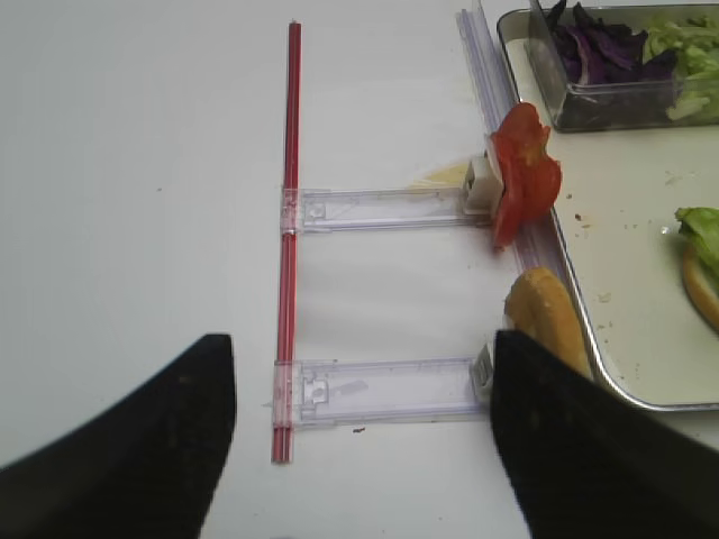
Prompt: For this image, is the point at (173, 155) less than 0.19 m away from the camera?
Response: no

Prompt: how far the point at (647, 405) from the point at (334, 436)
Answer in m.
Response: 0.173

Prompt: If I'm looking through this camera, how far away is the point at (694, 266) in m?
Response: 0.362

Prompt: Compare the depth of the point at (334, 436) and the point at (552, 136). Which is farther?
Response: point at (552, 136)

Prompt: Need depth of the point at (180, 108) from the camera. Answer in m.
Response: 0.468

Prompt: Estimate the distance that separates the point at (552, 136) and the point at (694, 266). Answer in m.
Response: 0.146

